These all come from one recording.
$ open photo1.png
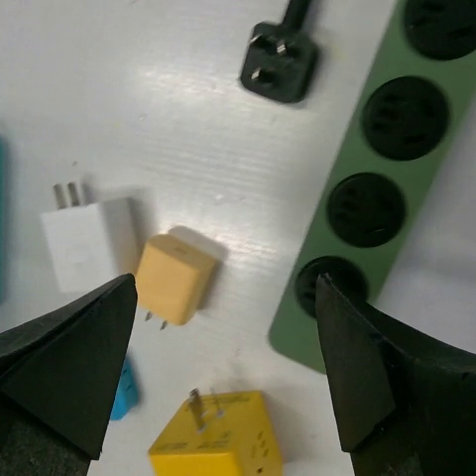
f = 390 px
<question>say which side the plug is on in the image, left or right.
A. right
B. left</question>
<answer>B</answer>
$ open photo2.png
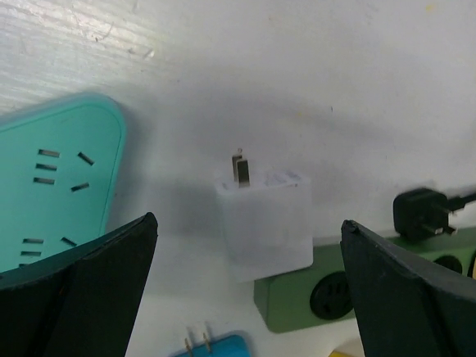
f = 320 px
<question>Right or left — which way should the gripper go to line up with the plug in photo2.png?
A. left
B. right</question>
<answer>B</answer>
